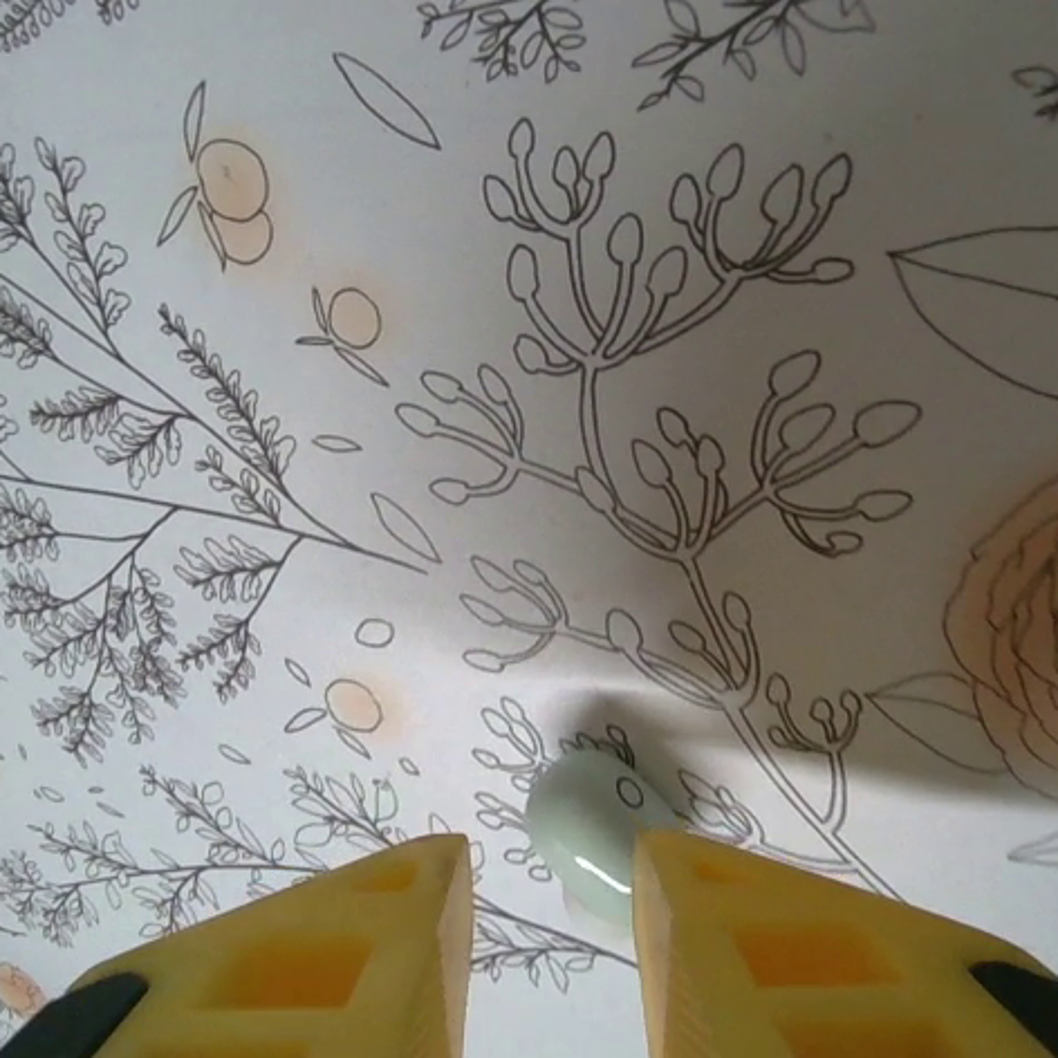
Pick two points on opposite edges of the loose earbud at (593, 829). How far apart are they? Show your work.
Real size ≈ 1.6 cm
Edges: (566, 886), (624, 768)
Apparent size = √((624 - 566)² + (886 - 768)²) = 131 px
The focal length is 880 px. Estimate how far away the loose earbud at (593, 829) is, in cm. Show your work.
Depth = focal length × real size / apparent size = 880 × 1.6 / 131 = 10.7 cm
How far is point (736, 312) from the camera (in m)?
0.08
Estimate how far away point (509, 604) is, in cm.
10.8
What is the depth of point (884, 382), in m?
0.08
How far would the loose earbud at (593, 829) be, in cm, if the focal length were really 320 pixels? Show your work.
Depth = focal length × real size / apparent size = 320 × 1.6 / 131 = 3.9 cm
